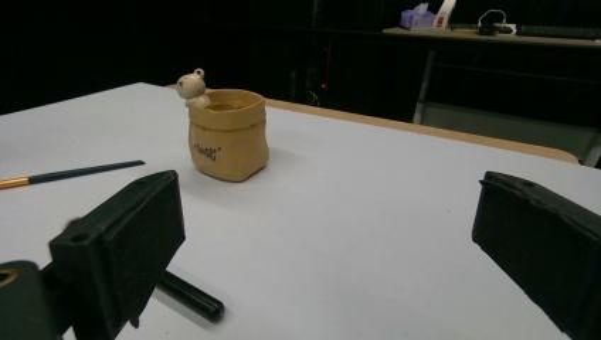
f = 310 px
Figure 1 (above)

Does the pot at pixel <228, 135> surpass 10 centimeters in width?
no

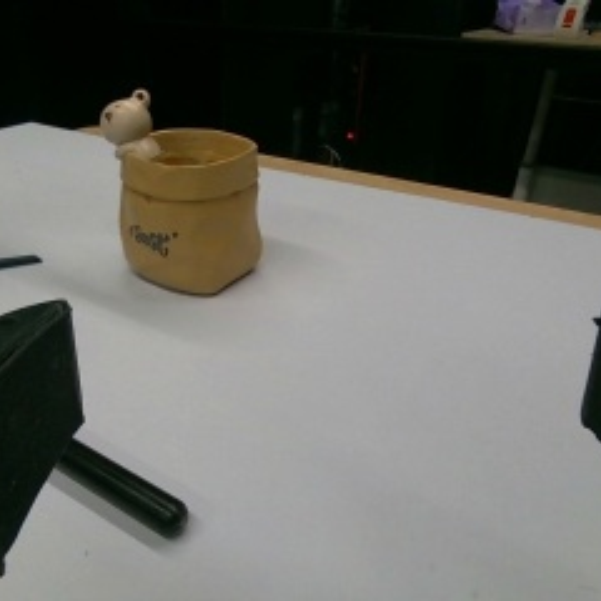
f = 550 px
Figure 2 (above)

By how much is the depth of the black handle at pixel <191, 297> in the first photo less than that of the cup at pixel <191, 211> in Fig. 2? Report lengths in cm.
10.4 centimeters

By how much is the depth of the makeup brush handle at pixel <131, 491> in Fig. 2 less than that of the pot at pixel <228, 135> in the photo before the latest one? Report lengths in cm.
11.0 centimeters

